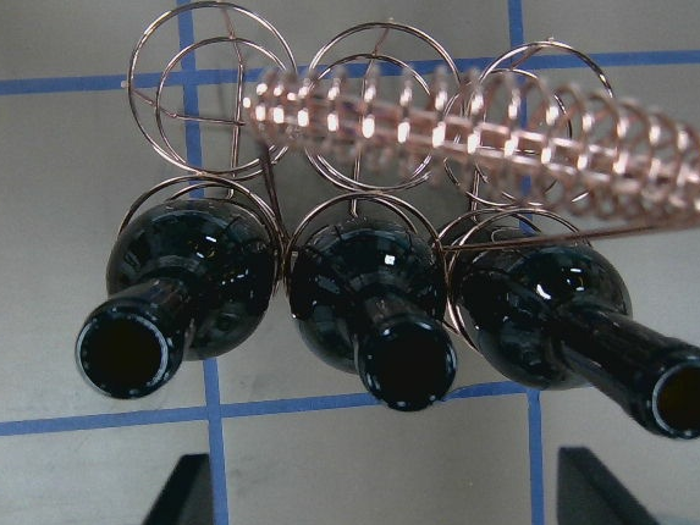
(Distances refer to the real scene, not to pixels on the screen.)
Point column 281, row 127 and point column 76, row 485 are 40.7cm apart.
Point column 334, row 425 and point column 418, row 326 are 28.0cm apart.
Point column 276, row 261 and point column 633, row 341 are 15.7cm apart.
In the depth comparison of point column 418, row 326 and point column 281, row 127, the closer one is point column 281, row 127.
The z-distance from the camera to point column 76, row 485 is 40.5cm.
The depth of point column 633, row 341 is 18.2cm.
Ranking point column 276, row 261 and point column 334, row 425 by depth, the farther comes out as point column 334, row 425.
In this image, the depth of point column 433, row 487 is roughly 42.7cm.
